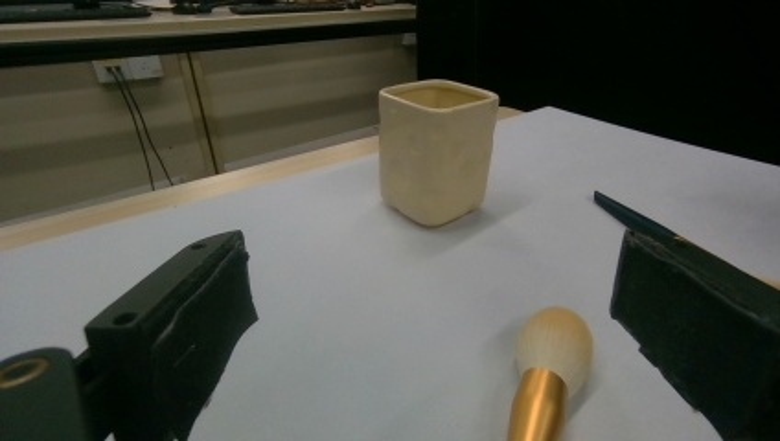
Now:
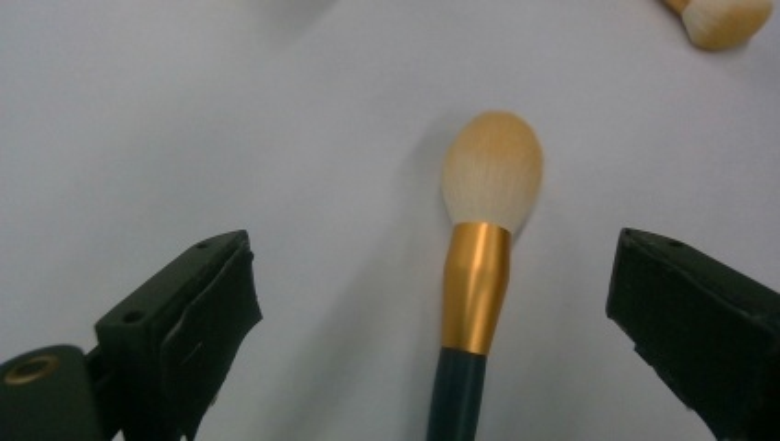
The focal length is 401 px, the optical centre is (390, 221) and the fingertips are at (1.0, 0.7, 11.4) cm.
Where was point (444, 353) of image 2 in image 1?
out of view
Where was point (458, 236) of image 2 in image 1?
[526, 376]
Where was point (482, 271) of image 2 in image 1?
[544, 401]
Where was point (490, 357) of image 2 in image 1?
out of view
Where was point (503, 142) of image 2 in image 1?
[560, 319]
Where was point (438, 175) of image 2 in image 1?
[515, 353]
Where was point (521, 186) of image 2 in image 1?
[574, 350]
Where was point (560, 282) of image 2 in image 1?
out of view
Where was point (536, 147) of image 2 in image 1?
[586, 329]
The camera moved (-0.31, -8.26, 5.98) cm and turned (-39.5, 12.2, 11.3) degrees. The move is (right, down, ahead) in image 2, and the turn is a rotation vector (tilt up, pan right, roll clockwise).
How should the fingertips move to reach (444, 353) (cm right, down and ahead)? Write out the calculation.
In image 1: out of view, so can't triangulate
Depth by eye ≈ 13.7 cm
Right of the camera = (x − centre x) × depth / focal length = (444 − 390) × 13.7 / 401 = 1.8 cm
Down from the camera = (y − centre y) × depth / focal length = (353 − 221) × 13.7 / 401 = 4.5 cm
Offset = (right, down, depth) − fingertips = (1.8, 4.5, 13.7) − (1.0, 0.7, 11.4) = (0.8, 3.8, 2.3) cm
Between the fingers? no
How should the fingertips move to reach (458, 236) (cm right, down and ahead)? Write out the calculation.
In image 1: (526, 376)
Lens distortion: small
Corrected for the turn = (526, 376) rotated by (39.5, -12.2, -11.3) degrees = (432, 68)
Disparity in y = 68 − 236 = -168 px
Pixels from centre = 68 − 221 = -153 px
Depth = (focal length × move down − pixels from centre × move ahead) / disparity = (401 × (-8.26) − (-153) × 5.98) / (-168) = (-3312.26 − (-914.94)) / (-168) = -2397.32 / (-168) = 14.3 cm
Right of the camera = (x − centre x) × depth / focal length = (458 − 390) × 14.3 / 401 = 2.4 cm
Down from the camera = (y − centre y) × depth / focal length = (236 − 221) × 14.3 / 401 = 0.5 cm
Offset = (right, down, depth) − fingertips = (2.4, 0.5, 14.3) − (1.0, 0.7, 11.4) = (1.4, -0.2, 2.9) cm
Between the fingers? no
